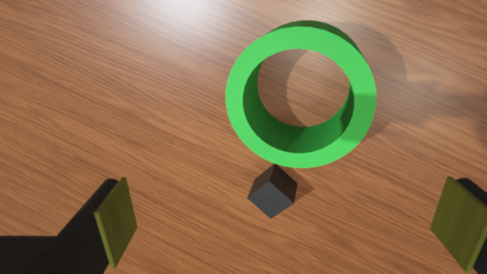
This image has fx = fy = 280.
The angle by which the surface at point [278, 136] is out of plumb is 0 deg.
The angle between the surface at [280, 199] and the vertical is 90 deg.
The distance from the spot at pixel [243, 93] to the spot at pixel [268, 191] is 99 mm.
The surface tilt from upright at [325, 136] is 0 deg.
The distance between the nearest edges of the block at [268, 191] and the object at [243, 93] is 31 mm.
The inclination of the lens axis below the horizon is 59 deg.
